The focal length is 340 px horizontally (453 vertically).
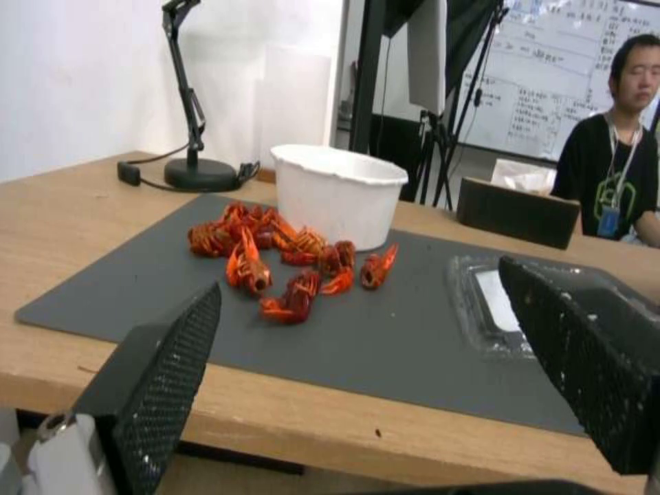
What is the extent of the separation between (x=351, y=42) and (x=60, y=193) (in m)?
2.33

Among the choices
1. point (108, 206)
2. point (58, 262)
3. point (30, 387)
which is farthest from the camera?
point (108, 206)

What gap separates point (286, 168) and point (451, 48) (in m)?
1.04

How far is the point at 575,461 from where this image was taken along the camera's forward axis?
0.794 feet

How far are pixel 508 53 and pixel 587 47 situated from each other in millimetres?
544

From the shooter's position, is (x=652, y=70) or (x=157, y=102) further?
(x=652, y=70)

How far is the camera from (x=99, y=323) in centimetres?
29.3

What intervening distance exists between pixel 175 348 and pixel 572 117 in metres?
3.05

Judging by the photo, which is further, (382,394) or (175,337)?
(382,394)

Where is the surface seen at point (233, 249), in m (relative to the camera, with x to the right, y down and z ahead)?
(-0.120, -0.002, 0.438)

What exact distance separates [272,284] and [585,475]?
0.31 meters

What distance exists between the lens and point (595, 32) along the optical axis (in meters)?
2.24

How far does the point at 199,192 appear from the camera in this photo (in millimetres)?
651

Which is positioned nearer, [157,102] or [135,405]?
[135,405]

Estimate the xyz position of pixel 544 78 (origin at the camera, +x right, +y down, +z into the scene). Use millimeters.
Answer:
(1547, -916, 2323)

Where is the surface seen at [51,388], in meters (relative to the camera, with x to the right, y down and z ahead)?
(-0.196, 0.074, 0.238)

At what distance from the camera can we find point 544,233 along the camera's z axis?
2.324ft

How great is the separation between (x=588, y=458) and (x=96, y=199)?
2.173ft

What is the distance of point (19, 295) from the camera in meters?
0.31

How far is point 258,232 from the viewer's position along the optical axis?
46.3cm

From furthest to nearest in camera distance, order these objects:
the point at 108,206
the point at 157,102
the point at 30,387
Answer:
1. the point at 157,102
2. the point at 108,206
3. the point at 30,387

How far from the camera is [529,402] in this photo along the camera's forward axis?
288 millimetres

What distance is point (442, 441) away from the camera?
24.4 cm
